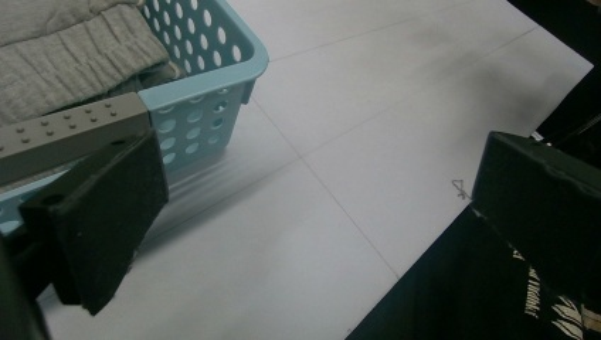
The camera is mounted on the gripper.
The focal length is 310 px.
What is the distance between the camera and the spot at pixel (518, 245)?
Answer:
Maybe 3 in.
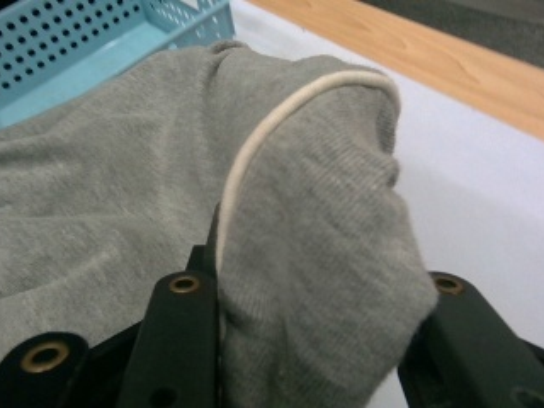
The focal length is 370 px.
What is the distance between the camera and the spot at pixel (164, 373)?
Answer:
Maybe 2 in.
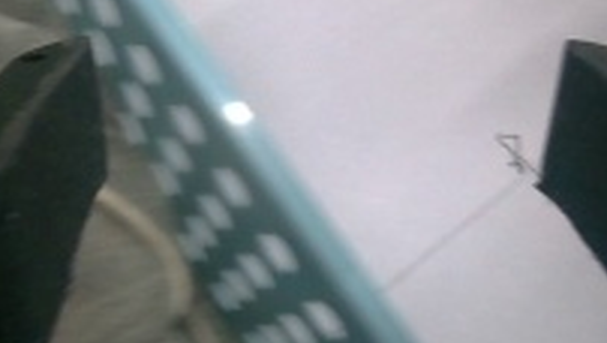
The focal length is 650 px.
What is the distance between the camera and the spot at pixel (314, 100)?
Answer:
Maybe 8 in.
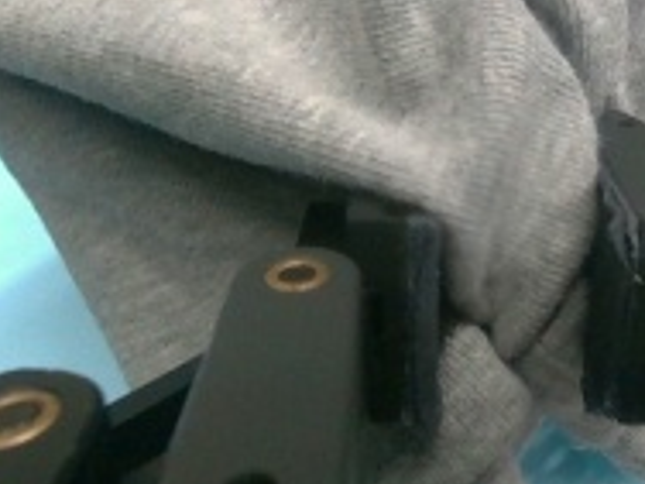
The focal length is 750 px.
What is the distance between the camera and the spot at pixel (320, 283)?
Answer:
Maybe 3 in.
